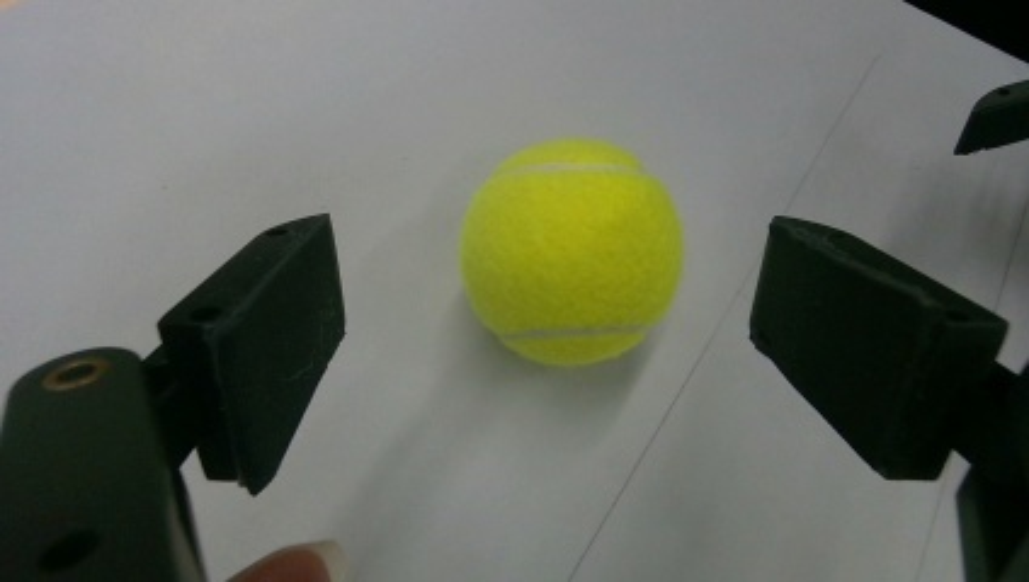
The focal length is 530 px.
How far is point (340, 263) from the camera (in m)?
0.184
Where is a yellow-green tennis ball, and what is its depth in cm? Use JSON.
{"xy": [573, 231], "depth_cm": 13.0}
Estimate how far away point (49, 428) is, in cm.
5.8
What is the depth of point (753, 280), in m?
0.209
